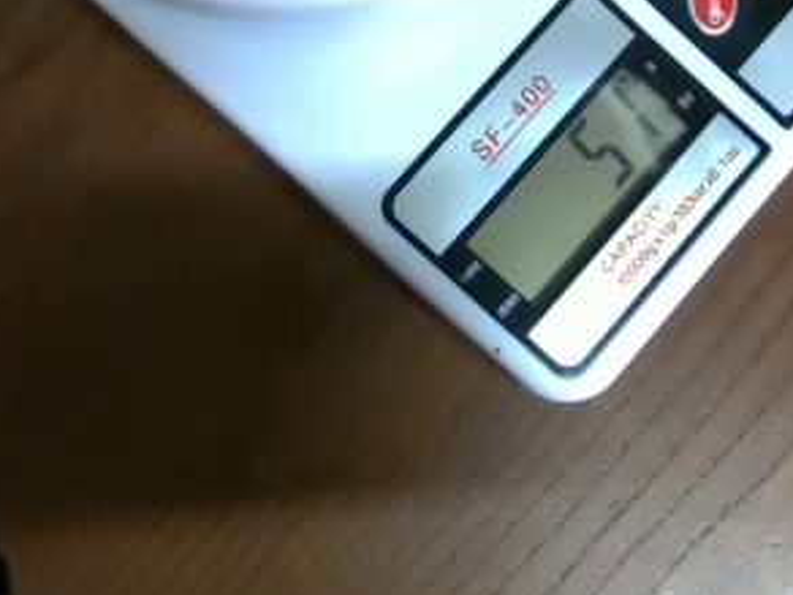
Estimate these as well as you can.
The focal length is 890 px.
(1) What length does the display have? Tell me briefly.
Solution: 5 centimeters, roughly.
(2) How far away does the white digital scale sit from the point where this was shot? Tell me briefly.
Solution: 18 centimeters, roughly.
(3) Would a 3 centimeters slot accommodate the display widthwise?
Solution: yep
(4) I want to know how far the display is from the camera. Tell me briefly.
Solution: About 18 centimeters from the camera.
